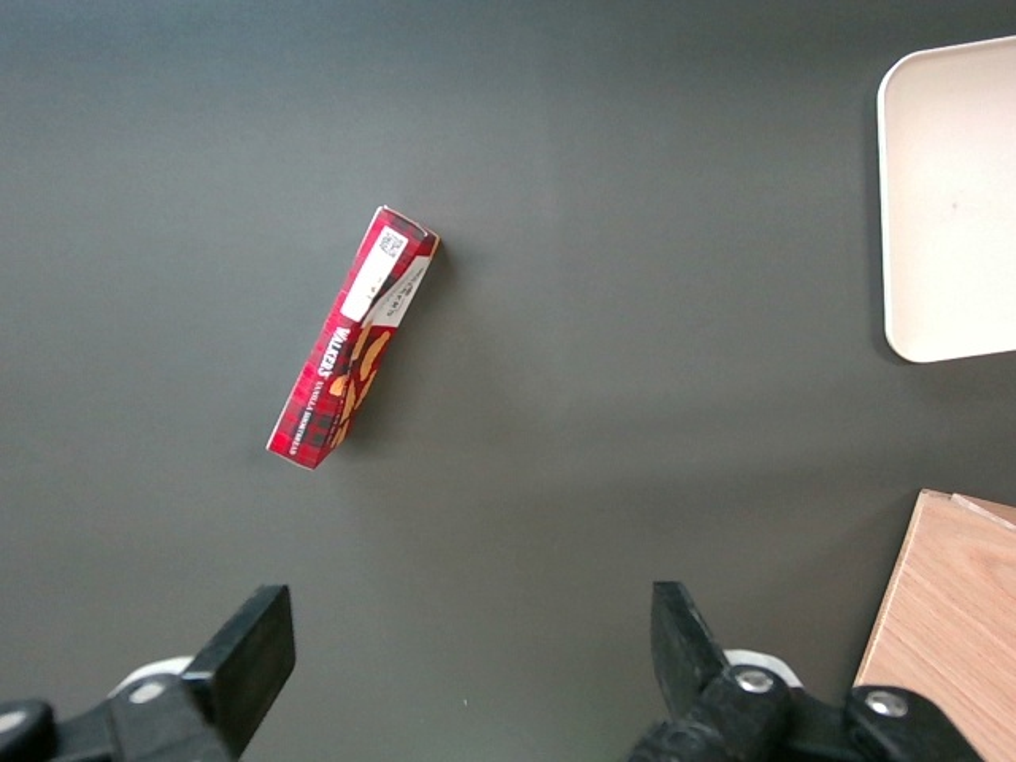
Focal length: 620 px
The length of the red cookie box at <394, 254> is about 21 cm.
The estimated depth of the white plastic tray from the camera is 53 cm.
